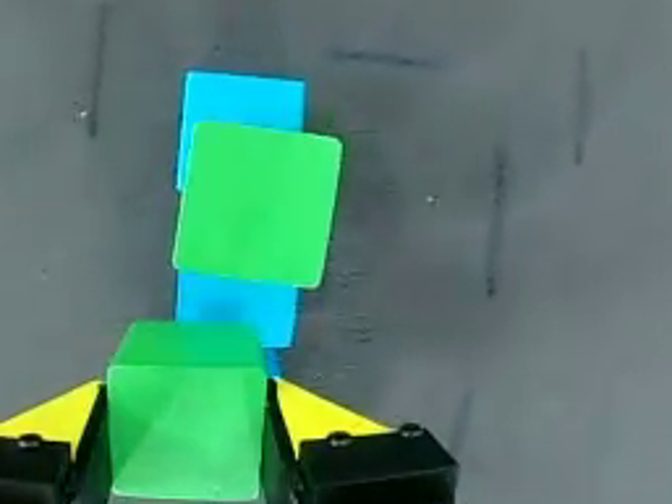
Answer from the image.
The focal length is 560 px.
Q: Tell me how far into the scene the spot at (x=461, y=252) sits, measured from the camera. (Unit: cm) Roughly is fine. Tell me briefly.
A: 17 centimeters from the camera.
Q: Compute the norm of the vector from the spot at (x=657, y=296) to the spot at (x=207, y=497). (Unit: cm) Roughly is fine. Tell me briefly.
A: I get 18 centimeters.
Q: How far back from the lens is the spot at (x=343, y=249)? (Unit: cm) Roughly is fine. Tell me briefly.
A: Roughly 17 centimeters.
Q: How far is the spot at (x=581, y=502) from me, looking through this camera? (Unit: cm) Roughly is fine. Tell me briefly.
A: Maybe 20 centimeters.
Q: Can you tell me which is farther away, the spot at (x=461, y=92) or the spot at (x=657, y=296)? Tell me briefly.
A: The spot at (x=657, y=296) is the farther one.
Q: Need to know if the spot at (x=207, y=497) is further from the camera than the spot at (x=458, y=291).
A: no
Q: If I drew a straight line from the spot at (x=461, y=252) to the spot at (x=581, y=502), how long would it be? (Unit: cm) Roughly is fine. Tell me briefly.
A: They're about 13 centimeters apart.
